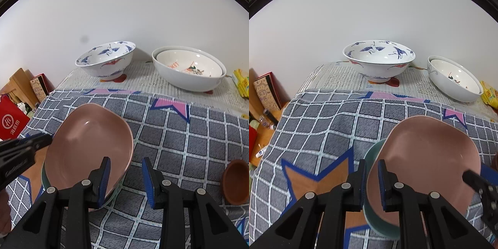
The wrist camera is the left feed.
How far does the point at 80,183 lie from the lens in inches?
2.85

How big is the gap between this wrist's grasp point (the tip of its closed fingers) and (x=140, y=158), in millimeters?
53

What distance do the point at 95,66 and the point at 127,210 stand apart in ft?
0.96

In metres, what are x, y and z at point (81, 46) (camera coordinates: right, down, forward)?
(-0.175, -0.322, 0.382)

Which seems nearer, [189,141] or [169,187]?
[169,187]

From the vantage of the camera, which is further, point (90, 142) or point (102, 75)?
point (102, 75)

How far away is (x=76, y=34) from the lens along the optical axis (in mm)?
337

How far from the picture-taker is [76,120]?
0.19 meters

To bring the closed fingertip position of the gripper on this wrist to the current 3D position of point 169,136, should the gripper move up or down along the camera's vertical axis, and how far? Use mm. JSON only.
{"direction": "up", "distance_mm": 23}

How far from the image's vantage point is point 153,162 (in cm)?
17.0

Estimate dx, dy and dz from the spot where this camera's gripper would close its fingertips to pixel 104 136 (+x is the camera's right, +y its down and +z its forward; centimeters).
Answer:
(-3.2, -2.5, 4.7)

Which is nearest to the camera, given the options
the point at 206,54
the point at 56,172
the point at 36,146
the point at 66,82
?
the point at 36,146

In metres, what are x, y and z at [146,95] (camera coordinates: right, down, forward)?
(0.045, -0.058, 0.235)

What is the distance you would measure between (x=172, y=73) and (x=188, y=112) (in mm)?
82

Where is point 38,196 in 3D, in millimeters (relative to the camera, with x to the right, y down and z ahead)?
(-179, 143, 160)

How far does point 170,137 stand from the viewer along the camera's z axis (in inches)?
7.51

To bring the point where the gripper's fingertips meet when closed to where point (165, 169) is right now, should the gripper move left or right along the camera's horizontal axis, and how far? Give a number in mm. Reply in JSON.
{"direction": "right", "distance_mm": 59}

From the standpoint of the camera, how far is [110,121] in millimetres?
172

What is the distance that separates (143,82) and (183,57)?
165 mm

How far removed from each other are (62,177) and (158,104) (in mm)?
214

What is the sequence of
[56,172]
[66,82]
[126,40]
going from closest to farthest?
[56,172] < [126,40] < [66,82]

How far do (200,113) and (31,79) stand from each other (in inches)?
35.72

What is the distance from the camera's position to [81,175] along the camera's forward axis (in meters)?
0.15

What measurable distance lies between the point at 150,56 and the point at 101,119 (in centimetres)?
31.7

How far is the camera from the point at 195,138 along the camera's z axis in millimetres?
179

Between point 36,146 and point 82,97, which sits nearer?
point 36,146

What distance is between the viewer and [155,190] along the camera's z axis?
67 mm
